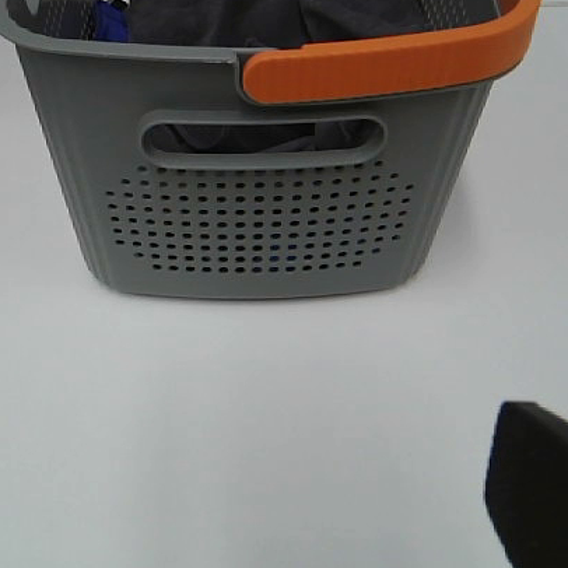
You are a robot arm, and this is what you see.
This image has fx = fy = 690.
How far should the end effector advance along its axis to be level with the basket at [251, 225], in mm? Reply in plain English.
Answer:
The approach depth from the fingertips to the basket is about 271 mm.
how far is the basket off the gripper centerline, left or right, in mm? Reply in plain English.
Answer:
The horizontal offset in the image from the tool tip to the basket is 22 mm right.
